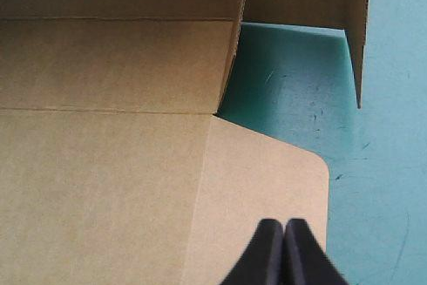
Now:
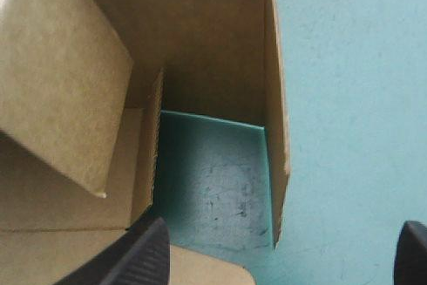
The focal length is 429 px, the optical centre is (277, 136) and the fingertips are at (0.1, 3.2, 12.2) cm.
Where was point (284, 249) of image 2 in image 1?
[381, 164]
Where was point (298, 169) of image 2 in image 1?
[404, 94]
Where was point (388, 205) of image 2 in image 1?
out of view
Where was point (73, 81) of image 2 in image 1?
out of view
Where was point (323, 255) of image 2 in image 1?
[426, 175]
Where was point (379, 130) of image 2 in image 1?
out of view
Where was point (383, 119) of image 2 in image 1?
out of view
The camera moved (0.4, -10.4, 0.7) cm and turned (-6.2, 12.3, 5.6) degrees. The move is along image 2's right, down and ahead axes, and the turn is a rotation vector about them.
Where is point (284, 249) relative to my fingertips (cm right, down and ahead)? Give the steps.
Same point in image 1: (381, 164)
Lens distortion: small
Without the rotation = (381, 164) rotated by (6.2, -12.3, -5.6) degrees = (287, 112)
Shift in y = 112 − 249 = -137 px
Pixels from centre = 112 − 136 = -24 px
Depth = (focal length × move down − pixels from centre × move ahead) ÷ shift = (429 × (-10.4) − (-24) × 0.7) ÷ (-137) = (-4461.6 − (-16.8)) ÷ (-137) = -4444.8 ÷ (-137) = 32.4 cm
Right of the camera = (x − centre x) × depth ÷ focal length = (284 − 277) × 32.4 ÷ 429 = 0.5 cm
Down from the camera = (y − centre y) × depth ÷ focal length = (249 − 136) × 32.4 ÷ 429 = 8.5 cm
Offset = (right, down, depth) − fingertips = (0.5, 8.5, 32.4) − (0.1, 3.2, 12.2) = (0.4, 5.3, 20.2) cm
Between the fingers? no
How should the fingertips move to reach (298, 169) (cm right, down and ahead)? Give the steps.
Same point in image 1: (404, 94)
Lens distortion: small
Without the rotation = (404, 94) rotated by (6.2, -12.3, -5.6) degrees = (303, 41)
Shift in y = 41 − 169 = -128 px
Pixels from centre = 41 − 136 = -95 px
Depth = (focal length × move down − pixels from centre × move ahead) ÷ shift = (429 × (-10.4) − (-95) × 0.7) ÷ (-128) = (-4461.6 − (-66.5)) ÷ (-128) = -4395.1 ÷ (-128) = 34.3 cm
Right of the camera = (x − centre x) × depth ÷ focal length = (298 − 277) × 34.3 ÷ 429 = 1.7 cm
Down from the camera = (y − centre y) × depth ÷ focal length = (169 − 136) × 34.3 ÷ 429 = 2.6 cm
Offset = (right, down, depth) − fingertips = (1.7, 2.6, 34.3) − (0.1, 3.2, 12.2) = (1.6, -0.6, 22.1) cm
Between the fingers? no
